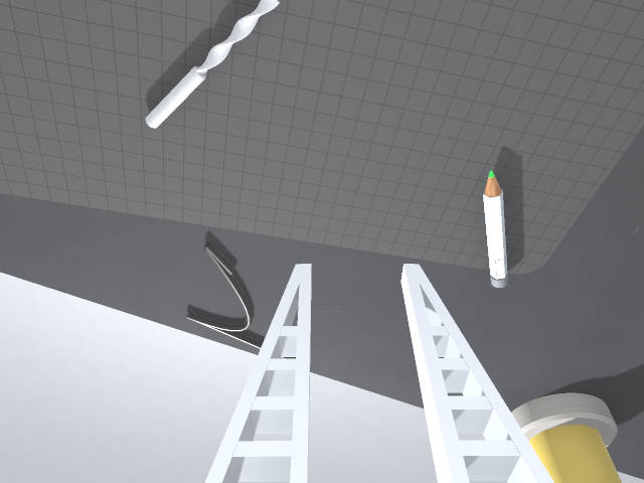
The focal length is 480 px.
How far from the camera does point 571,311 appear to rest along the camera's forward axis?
0.337 metres

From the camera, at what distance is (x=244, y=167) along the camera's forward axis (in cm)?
26.0

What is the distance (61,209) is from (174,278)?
0.258 ft

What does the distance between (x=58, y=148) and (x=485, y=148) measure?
0.225 m

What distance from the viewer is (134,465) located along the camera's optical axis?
8.143ft

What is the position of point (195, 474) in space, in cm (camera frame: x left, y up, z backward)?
(67.2, -124.0, -254.9)

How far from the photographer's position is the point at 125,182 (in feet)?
0.875

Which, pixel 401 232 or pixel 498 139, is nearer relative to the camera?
pixel 498 139

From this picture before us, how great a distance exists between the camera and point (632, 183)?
0.266 metres

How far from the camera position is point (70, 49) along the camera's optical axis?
0.219m

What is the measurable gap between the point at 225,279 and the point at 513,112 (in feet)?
0.653

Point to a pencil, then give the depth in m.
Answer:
(495, 231), 0.276 m

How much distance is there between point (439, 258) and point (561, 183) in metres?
0.082

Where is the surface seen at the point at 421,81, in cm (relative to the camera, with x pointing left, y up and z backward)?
(-4.7, 7.6, -22.8)

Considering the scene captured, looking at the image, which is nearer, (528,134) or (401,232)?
(528,134)

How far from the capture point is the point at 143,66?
22.4 centimetres

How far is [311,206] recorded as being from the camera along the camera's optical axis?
10.90 inches

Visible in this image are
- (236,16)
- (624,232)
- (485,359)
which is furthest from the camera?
(485,359)
